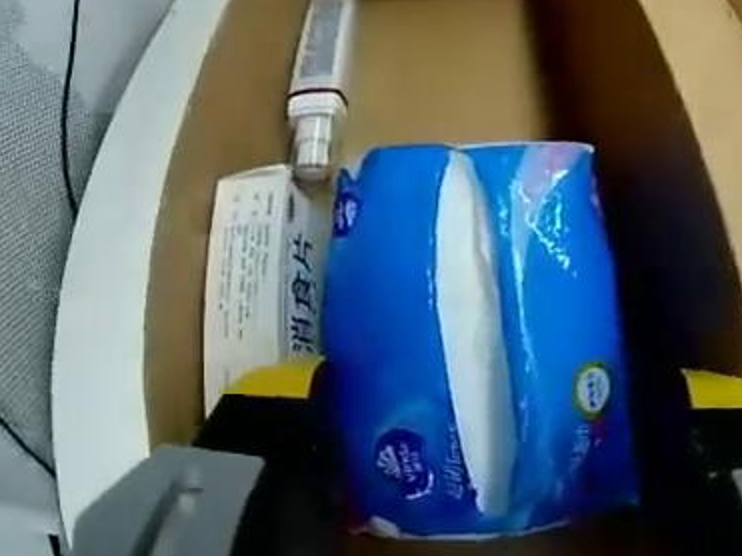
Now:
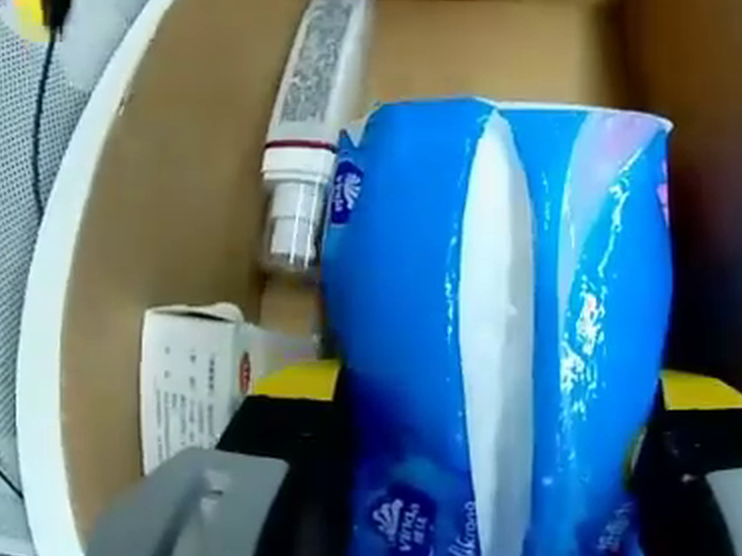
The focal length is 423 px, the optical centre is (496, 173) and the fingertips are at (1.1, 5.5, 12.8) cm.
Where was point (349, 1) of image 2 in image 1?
out of view
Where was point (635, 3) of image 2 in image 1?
out of view
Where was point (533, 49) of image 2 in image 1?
[479, 24]
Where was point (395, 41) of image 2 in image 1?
[376, 25]
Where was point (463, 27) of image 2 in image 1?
[425, 16]
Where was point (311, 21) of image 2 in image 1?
[314, 13]
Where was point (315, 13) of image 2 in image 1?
[316, 7]
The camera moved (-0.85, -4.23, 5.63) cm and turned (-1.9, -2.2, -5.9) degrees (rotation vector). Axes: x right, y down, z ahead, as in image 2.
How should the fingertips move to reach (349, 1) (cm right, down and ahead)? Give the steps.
Same point in image 1: out of view, so can't triangulate
Depth ~ 15.2 cm
Right of the camera ~ -5.9 cm
Down from the camera ~ -6.9 cm
From the fingertips = (right, down, depth) - fingertips = (-5.9, -6.9, 15.2) - (1.1, 5.5, 12.8) = (-7.0, -12.4, 2.4) cm
Would closing now pinch that exact spot? no
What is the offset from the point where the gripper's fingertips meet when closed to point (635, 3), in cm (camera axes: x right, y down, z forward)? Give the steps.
Same point in image 1: out of view, so can't triangulate
Depth ~ 16.9 cm
Right of the camera ~ 6.1 cm
Down from the camera ~ -7.5 cm
From the fingertips = (right, down, depth) - fingertips = (6.1, -7.5, 16.9) - (1.1, 5.5, 12.8) = (5.0, -13.0, 4.1) cm
Would closing now pinch that exact spot? no
